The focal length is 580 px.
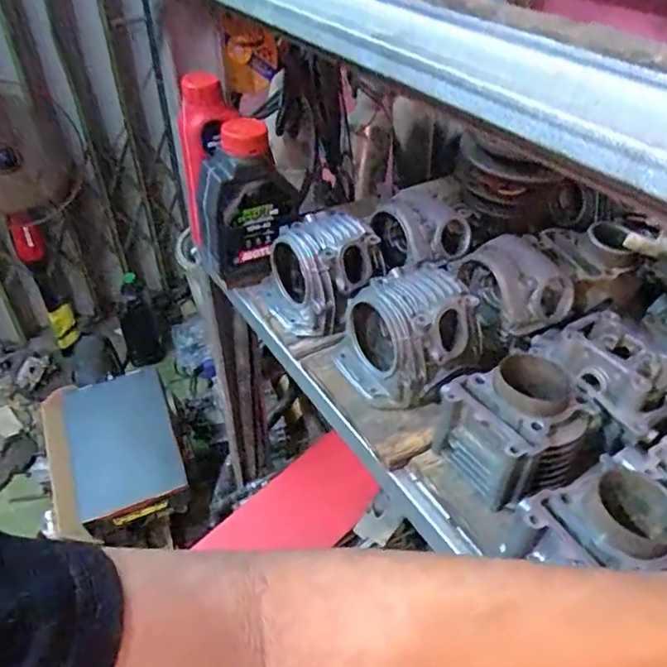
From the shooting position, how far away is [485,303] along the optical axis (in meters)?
0.694

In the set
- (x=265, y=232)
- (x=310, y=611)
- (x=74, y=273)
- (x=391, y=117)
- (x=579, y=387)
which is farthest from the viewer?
(x=74, y=273)

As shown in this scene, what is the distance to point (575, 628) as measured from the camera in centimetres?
29.2

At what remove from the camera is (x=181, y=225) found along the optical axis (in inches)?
84.76

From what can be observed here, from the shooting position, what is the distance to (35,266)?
1.979 m

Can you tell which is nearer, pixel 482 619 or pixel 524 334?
pixel 482 619

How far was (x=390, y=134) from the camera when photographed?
106.4 centimetres

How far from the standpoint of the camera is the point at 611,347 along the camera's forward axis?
1.844 ft

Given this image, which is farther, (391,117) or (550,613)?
(391,117)

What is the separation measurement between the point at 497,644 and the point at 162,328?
193.3 cm

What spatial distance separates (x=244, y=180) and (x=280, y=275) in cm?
12.4

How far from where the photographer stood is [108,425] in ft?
4.970

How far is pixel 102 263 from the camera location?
2341 millimetres

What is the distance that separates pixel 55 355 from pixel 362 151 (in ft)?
4.952

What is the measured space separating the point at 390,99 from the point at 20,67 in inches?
65.05

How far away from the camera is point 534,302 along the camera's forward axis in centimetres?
62.9

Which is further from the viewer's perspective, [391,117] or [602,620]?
[391,117]

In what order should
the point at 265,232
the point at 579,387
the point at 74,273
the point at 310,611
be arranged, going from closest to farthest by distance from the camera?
1. the point at 310,611
2. the point at 579,387
3. the point at 265,232
4. the point at 74,273

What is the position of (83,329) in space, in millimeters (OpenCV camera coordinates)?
(-910, -14, 2119)

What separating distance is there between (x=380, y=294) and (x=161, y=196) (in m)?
1.667

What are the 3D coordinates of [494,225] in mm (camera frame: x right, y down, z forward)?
(211, -141, 761)

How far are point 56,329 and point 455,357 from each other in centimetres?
183.8

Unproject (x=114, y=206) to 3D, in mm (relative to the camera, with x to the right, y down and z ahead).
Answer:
(-851, -494, 2257)
